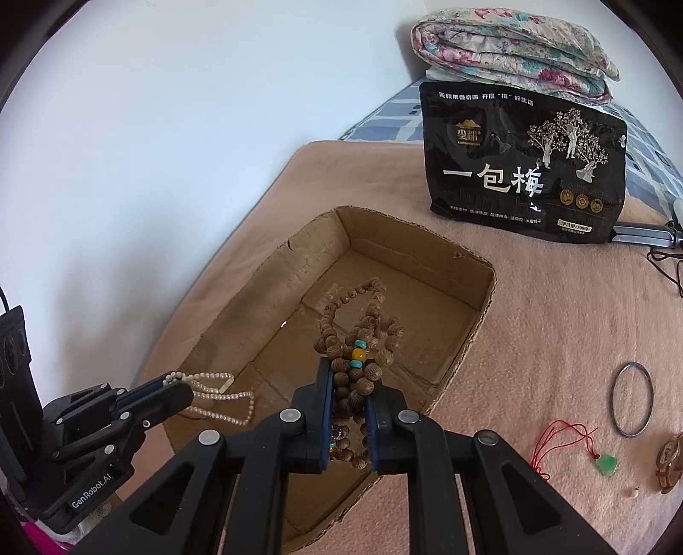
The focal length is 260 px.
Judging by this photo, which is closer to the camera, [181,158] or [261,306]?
[261,306]

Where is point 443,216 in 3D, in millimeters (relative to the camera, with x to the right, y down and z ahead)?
(115, -92, 279)

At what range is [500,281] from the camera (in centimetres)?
21.8

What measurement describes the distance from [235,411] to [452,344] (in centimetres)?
20.4

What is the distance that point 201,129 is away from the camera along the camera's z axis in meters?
0.29

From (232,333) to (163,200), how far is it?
0.23 m

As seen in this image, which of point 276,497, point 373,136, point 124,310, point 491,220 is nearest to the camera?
point 276,497

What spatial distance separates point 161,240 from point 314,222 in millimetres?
242

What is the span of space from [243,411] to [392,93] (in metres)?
0.90

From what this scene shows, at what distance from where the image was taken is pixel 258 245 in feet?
1.14

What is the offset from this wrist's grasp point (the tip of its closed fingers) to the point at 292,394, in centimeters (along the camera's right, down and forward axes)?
(-4.7, 4.9, 8.8)

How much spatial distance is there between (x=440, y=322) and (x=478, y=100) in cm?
21.9

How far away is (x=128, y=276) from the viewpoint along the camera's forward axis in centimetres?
27.5

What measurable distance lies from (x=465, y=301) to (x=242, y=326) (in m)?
0.20

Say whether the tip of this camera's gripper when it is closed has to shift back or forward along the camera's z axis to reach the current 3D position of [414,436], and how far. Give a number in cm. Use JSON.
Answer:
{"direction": "back", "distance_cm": 5.9}

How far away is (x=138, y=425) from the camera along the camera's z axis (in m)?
0.10

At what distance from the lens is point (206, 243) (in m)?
0.37

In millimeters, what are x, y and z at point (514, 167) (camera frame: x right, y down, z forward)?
(170, -129, 199)

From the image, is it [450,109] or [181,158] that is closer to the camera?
[450,109]

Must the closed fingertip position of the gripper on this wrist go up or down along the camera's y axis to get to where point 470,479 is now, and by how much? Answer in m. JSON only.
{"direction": "down", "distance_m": 0.019}

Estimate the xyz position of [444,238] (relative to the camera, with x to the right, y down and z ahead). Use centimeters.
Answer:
(7.5, -4.3, 18.2)

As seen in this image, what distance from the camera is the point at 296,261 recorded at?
0.25 meters

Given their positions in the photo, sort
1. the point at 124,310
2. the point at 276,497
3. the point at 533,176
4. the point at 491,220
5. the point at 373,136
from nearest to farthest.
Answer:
the point at 276,497
the point at 533,176
the point at 491,220
the point at 124,310
the point at 373,136

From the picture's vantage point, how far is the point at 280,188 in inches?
16.10

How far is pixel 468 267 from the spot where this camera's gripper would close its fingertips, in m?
0.12

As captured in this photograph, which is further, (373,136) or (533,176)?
(373,136)

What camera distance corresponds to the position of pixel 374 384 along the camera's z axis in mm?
102
